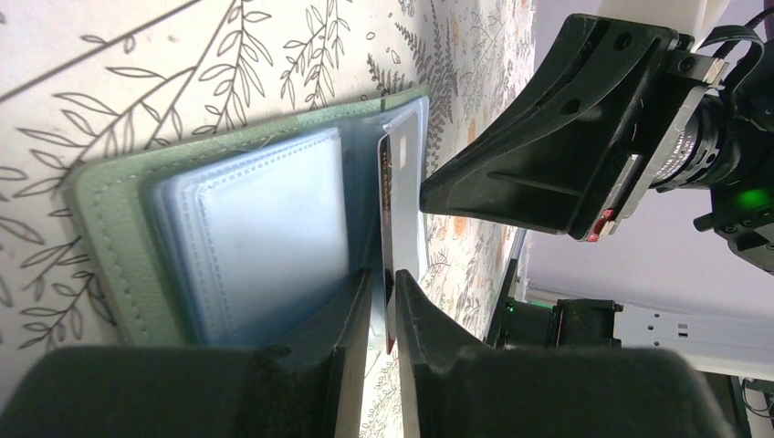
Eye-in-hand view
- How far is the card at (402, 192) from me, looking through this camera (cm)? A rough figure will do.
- 16 cm
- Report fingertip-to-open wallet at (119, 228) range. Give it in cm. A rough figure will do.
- 9 cm
